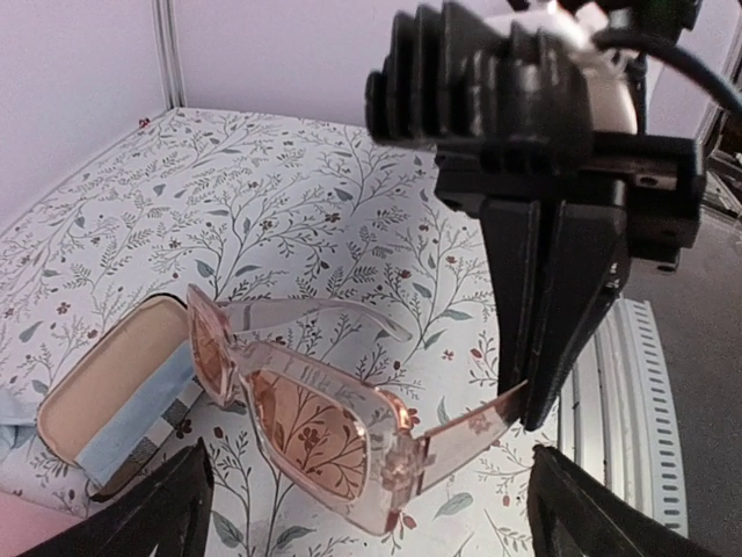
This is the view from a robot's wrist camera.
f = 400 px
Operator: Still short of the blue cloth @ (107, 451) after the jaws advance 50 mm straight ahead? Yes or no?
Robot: yes
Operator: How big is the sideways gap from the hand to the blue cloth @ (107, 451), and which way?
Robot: left 182 mm
